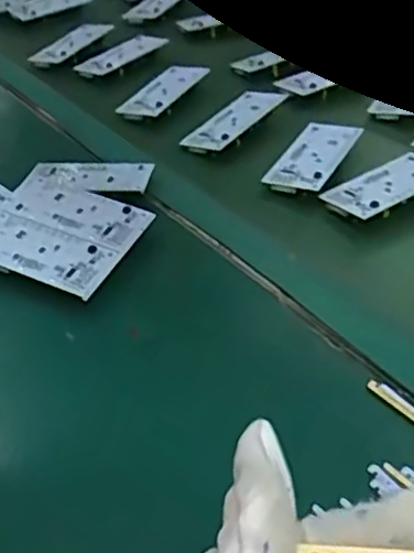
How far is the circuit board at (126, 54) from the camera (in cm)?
84.8
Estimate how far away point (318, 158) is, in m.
0.633
